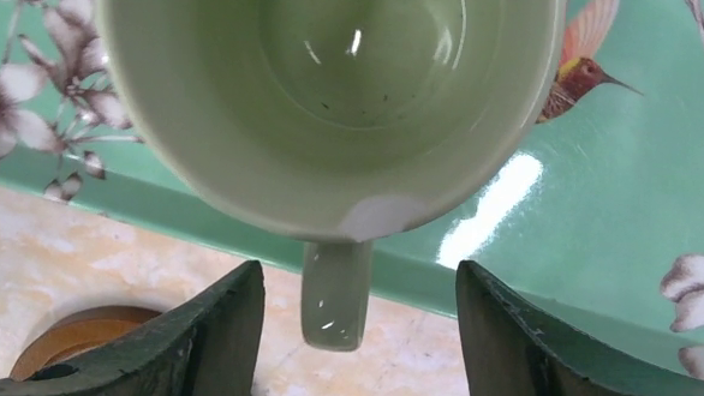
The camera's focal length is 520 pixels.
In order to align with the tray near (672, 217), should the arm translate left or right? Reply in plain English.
With respect to the fingers, the tray is located on the right.

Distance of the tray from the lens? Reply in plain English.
Seen from the camera, the tray lies at a depth of 0.193 metres.

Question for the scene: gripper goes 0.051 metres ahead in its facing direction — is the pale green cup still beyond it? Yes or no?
yes

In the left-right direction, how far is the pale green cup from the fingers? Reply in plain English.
Relative to the jaws, the side-to-side position of the pale green cup is 0.009 metres left.

